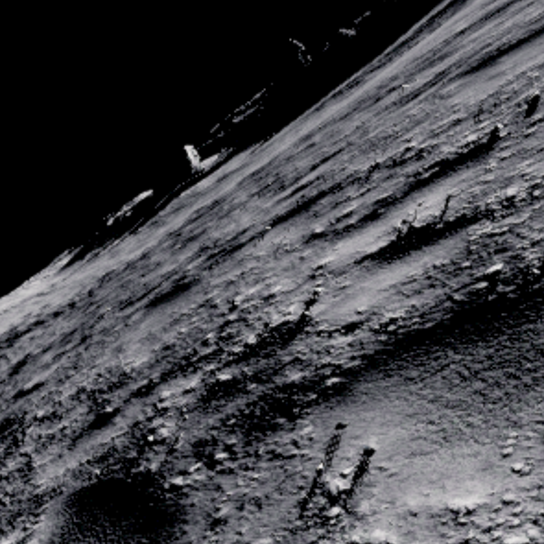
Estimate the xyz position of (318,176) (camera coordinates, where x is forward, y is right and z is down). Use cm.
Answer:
(712, 50, -103)

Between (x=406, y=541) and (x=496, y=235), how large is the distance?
1.58 meters

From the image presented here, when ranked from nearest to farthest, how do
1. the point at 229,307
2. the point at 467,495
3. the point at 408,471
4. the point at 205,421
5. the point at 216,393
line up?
the point at 467,495, the point at 408,471, the point at 205,421, the point at 216,393, the point at 229,307

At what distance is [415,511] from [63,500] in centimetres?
223

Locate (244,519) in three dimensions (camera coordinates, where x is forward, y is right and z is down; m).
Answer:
(1.73, -0.09, 0.77)

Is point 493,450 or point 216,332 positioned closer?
point 493,450

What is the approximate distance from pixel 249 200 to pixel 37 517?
7.49m

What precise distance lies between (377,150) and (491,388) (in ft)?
15.7

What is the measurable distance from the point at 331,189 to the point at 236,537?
455cm

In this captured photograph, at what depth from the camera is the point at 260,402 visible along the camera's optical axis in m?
2.44

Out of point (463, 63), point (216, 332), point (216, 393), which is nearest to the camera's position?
point (216, 393)

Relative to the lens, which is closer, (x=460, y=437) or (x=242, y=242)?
(x=460, y=437)

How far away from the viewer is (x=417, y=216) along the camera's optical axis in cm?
344

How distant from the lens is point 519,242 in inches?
92.1

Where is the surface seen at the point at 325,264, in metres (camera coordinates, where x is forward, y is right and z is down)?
(3.72, 0.32, -0.02)

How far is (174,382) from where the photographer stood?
349cm

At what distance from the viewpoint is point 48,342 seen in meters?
11.7

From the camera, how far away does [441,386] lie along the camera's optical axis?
1.76m

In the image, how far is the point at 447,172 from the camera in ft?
12.7

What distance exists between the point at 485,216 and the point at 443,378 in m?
1.23

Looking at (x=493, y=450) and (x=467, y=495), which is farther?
(x=493, y=450)

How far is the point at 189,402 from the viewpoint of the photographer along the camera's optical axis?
293 cm

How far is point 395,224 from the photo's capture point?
3571 mm
